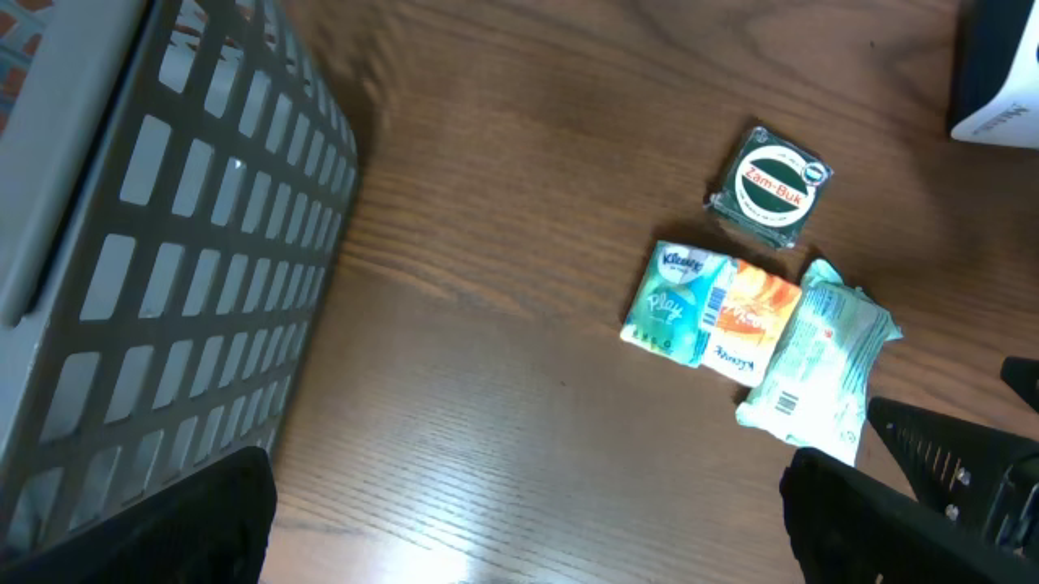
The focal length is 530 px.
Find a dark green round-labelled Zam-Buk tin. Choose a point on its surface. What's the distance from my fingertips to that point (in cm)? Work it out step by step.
Where the fingertips would meet: pixel (518, 479), depth ≈ 9.5 cm
Dark green round-labelled Zam-Buk tin: pixel (776, 177), depth ≈ 35.9 cm
Forward = object depth - fingertip depth = 35.9 - 9.5 = 26.4 cm
Right of the fingertips ≈ 17.4 cm
Down from the fingertips ≈ -11.3 cm
Straight-line distance = sqrt(forward^2 + right^2 + down^2) = sqrt(26.4^2 + 17.4^2 + (-11.3)^2) = 33.6 cm
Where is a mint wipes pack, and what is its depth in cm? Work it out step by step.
Position in the image: (687, 278)
Opposite edges: (657, 354), (699, 248)
Span in pixels = sqrt((699 - 657)^2 + (354 - 248)^2) = 114 px
True span ≈ 7.4 cm
Depth = focal length * true span / span in pixels = 530 * 7.4 / 114 = 34.4 cm
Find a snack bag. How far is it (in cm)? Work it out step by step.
Position in the image: (763, 297)
Opposite edges: (726, 373), (770, 274)
Span in pixels = sqrt((770 - 726)^2 + (373 - 274)^2) = 108 px
True span ≈ 7.3 cm
Depth = focal length * true span / span in pixels = 530 * 7.3 / 108 = 35.8 cm
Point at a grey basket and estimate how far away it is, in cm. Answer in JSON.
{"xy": [189, 234], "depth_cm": 18.9}
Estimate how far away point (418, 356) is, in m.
0.38
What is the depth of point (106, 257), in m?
0.16
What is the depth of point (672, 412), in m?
0.38
